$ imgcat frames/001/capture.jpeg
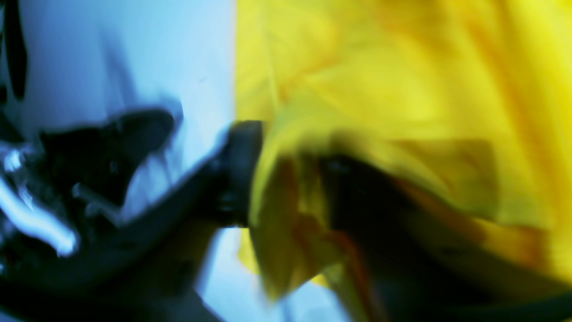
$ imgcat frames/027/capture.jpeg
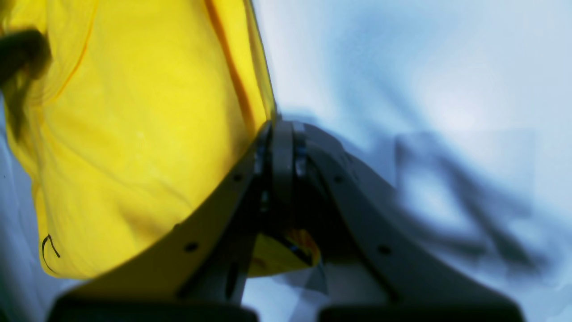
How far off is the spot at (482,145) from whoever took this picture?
10.3 centimeters

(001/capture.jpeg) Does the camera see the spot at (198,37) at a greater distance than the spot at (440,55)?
Yes

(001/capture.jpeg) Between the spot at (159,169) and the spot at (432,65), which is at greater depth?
The spot at (159,169)

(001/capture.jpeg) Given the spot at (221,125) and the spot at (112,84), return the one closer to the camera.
The spot at (221,125)

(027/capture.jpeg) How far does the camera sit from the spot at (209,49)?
12.4 centimeters

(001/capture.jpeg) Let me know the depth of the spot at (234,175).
8.3 centimeters

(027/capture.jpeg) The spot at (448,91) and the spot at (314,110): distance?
5.8 centimeters

